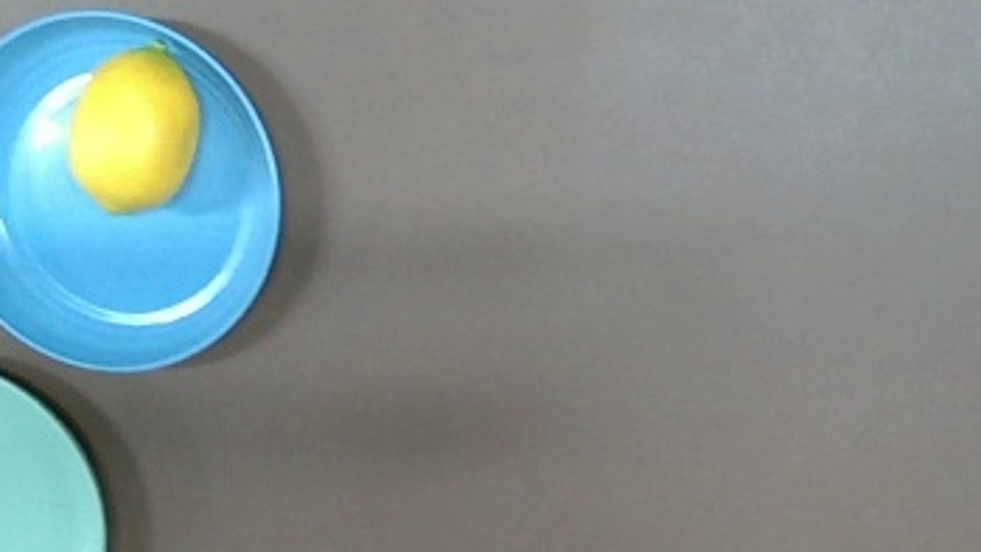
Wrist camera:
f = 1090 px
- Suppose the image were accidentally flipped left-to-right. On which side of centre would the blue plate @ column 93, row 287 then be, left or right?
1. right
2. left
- 1.
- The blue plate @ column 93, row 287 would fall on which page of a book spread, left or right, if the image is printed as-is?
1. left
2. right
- 1.
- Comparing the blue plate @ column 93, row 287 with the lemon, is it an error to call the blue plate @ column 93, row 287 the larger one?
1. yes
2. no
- 2.
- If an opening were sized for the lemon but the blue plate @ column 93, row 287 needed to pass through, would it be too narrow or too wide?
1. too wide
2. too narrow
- 2.
